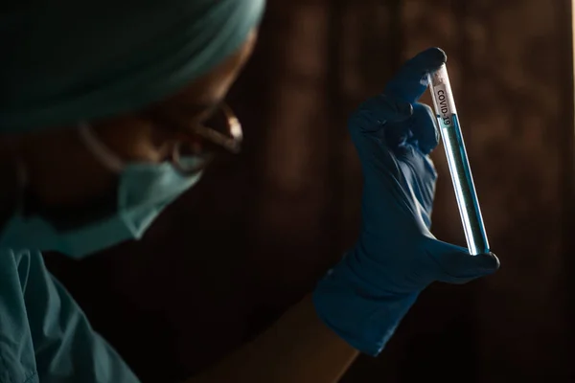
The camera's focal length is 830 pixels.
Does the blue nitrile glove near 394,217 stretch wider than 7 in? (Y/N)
N

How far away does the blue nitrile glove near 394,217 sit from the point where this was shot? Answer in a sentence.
The camera is separated from the blue nitrile glove near 394,217 by 537 mm.

